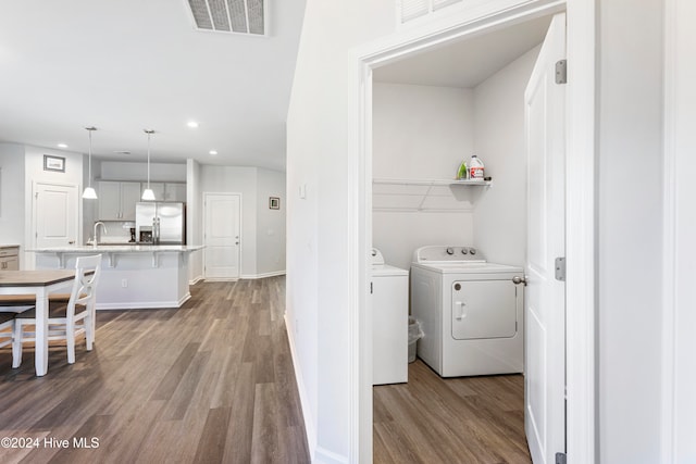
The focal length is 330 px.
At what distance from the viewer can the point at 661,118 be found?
3.36ft

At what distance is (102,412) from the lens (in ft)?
7.03

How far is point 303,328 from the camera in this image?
2322 millimetres

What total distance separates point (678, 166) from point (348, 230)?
1118mm

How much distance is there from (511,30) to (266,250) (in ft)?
22.4

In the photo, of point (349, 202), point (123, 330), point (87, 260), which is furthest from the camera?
point (123, 330)

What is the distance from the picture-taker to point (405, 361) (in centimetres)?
262

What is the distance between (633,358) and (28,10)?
12.6 ft

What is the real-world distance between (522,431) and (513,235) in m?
1.51

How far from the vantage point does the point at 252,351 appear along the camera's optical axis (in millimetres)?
3262

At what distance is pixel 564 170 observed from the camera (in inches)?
48.2

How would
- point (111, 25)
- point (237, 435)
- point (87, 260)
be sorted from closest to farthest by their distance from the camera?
1. point (237, 435)
2. point (111, 25)
3. point (87, 260)

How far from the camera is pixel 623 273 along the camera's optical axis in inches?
41.4

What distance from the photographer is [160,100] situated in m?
3.89

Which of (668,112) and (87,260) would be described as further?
(87,260)

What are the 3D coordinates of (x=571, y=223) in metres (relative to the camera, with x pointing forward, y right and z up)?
(1.11, 0.75, 0.03)

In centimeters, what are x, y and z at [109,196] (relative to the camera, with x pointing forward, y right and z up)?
(711, -514, 77)

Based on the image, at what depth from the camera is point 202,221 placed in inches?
302

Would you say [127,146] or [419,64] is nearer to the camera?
[419,64]

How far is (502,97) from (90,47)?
3554mm

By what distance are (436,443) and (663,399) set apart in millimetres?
1168

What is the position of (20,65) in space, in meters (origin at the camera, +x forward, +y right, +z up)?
(3.05, -3.03, 1.54)

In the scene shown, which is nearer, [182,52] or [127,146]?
[182,52]
